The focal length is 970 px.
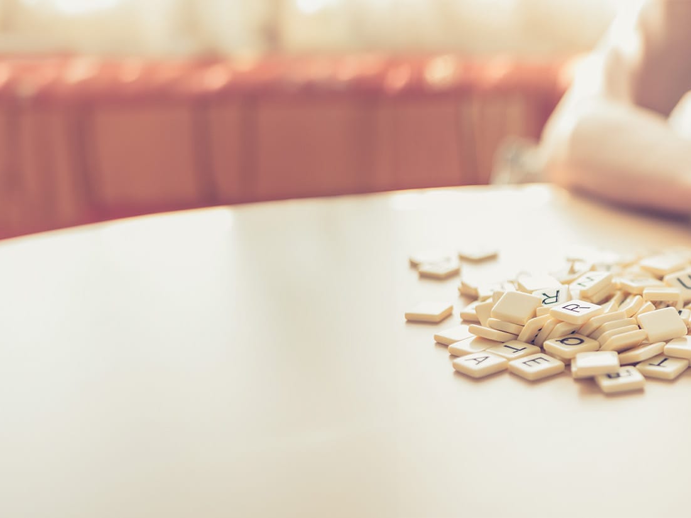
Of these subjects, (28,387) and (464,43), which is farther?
(464,43)

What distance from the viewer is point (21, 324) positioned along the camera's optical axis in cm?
62

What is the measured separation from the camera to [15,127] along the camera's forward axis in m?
2.15

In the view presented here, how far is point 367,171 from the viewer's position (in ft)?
7.25

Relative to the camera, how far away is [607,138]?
995 mm

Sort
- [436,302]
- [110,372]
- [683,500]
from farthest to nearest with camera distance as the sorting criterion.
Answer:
[436,302] > [110,372] > [683,500]

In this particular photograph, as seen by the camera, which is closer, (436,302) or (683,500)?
(683,500)

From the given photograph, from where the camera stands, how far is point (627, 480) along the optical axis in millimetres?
396

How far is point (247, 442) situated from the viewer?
0.44 metres

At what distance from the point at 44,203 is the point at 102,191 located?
0.13 meters

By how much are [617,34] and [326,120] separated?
3.30ft

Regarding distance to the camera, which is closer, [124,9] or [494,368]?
[494,368]

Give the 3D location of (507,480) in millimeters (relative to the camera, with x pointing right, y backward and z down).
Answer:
(67, -400, 92)

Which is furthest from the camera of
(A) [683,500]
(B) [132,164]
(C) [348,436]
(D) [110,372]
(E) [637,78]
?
(B) [132,164]

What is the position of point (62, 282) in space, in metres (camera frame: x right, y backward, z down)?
(-0.20, -0.71, 0.02)

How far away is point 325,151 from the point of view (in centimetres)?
219

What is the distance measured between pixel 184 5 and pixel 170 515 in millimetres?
2222

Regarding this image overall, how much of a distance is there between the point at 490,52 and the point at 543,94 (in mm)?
337

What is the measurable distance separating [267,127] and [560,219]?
135 centimetres

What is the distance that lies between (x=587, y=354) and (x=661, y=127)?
0.57m

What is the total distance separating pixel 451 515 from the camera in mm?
376

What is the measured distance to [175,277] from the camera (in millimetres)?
718

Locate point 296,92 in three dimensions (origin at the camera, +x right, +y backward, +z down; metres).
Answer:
(-0.11, -2.17, -0.37)
